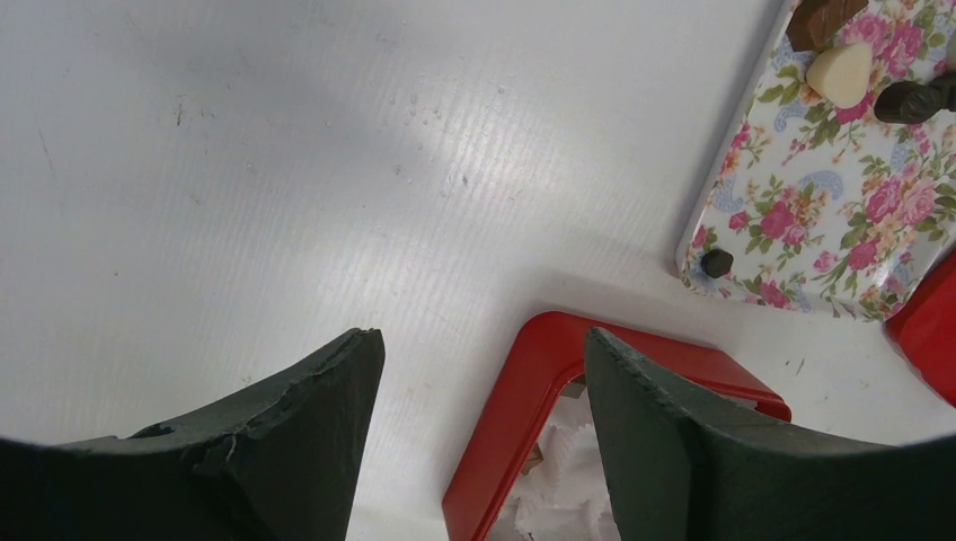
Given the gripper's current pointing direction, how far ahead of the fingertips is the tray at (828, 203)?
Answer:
about 16.1 cm
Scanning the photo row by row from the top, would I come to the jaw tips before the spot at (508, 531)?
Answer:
yes
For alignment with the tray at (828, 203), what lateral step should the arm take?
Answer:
right: 22.8 cm
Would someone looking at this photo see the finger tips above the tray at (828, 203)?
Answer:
no
